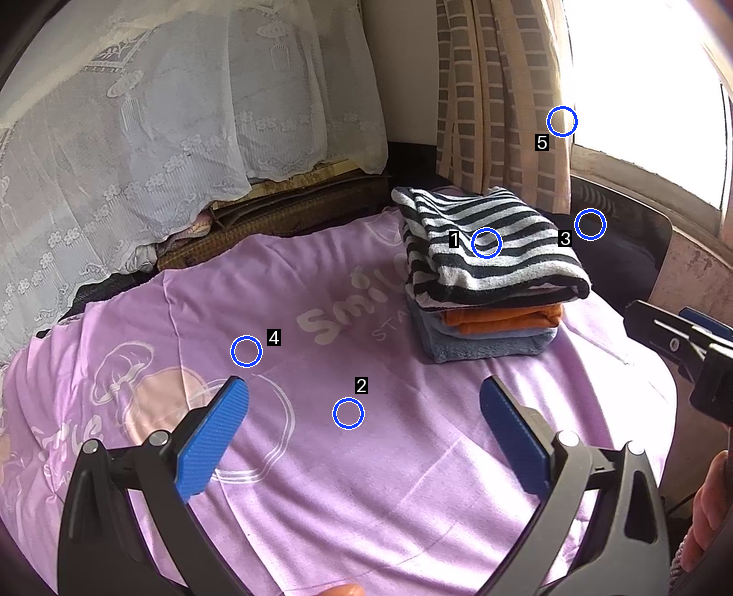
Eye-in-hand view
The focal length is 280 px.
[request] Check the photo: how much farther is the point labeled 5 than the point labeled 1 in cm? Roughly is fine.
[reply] 6 centimetres
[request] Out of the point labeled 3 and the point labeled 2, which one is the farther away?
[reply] The point labeled 3
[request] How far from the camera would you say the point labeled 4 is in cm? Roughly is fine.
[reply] 36 centimetres
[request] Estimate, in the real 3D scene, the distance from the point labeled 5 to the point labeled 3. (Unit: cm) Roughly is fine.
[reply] 45 centimetres
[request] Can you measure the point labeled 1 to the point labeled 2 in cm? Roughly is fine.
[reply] 24 centimetres
